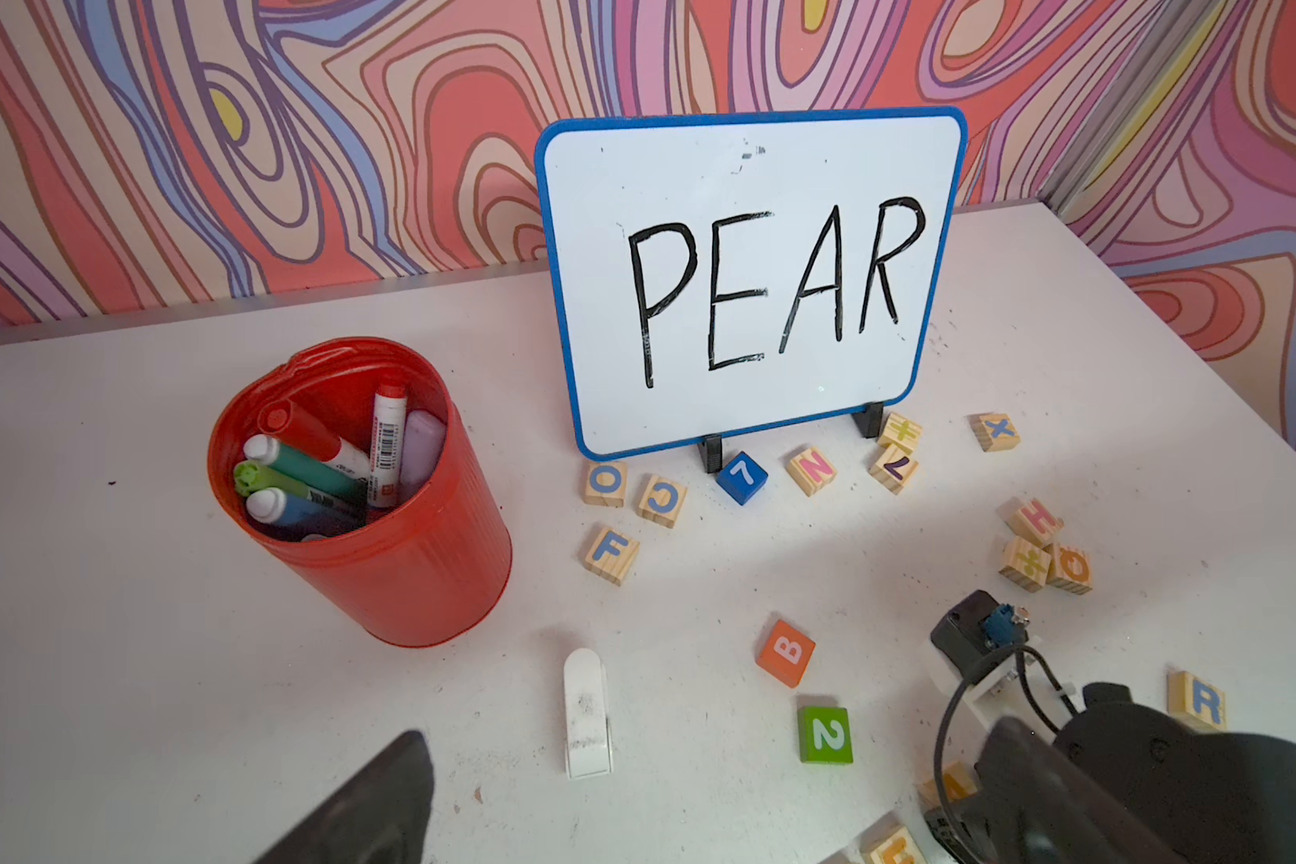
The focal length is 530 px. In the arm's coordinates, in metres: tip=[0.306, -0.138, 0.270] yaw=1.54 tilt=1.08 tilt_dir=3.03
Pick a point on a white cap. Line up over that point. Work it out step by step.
White cap: at (267, 502)
Spot straight below the gripper: (620, 828)
Gap right in the picture ~ -0.172 m
Gap up in the picture ~ 0.109 m
Picture right, in the arm's axes = (cos(yaw), sin(yaw)) = (cos(1.54), sin(1.54)) = (0.031, 1.000)
Picture up, in the arm's axes = (-sin(yaw), cos(yaw)) = (-1.000, 0.031)
Move = gap right * picture right + gap up * picture up = -0.172 * (0.031, 1.000) + 0.109 * (-1.000, 0.031) = (-0.114, -0.169) m
New position = tip + move = (0.306, -0.138) + (-0.114, -0.169) = (0.192, -0.307) m
Distance to move = sqrt((-0.114)**2 + (-0.169)**2) = 0.204 m
Lined up already (within 0.02 m)? 0.204 >= 0.02, so no
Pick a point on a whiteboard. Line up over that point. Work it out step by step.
Whiteboard: at (702, 214)
Spot straight below the gripper: (620, 828)
Gap right in the picture ~ 0.024 m
Gap up in the picture ~ 0.309 m
Picture right, in the arm's axes = (cos(yaw), sin(yaw)) = (cos(1.54), sin(1.54)) = (0.031, 1.000)
Picture up, in the arm's axes = (-sin(yaw), cos(yaw)) = (-1.000, 0.031)
Move = gap right * picture right + gap up * picture up = 0.024 * (0.031, 1.000) + 0.309 * (-1.000, 0.031) = (-0.308, 0.034) m
New position = tip + move = (0.306, -0.138) + (-0.308, 0.034) = (-0.002, -0.104) m
Distance to move = sqrt((-0.308)**2 + 0.034**2) = 0.310 m
Lined up already (within 0.02 m)? 0.310 >= 0.02, so no
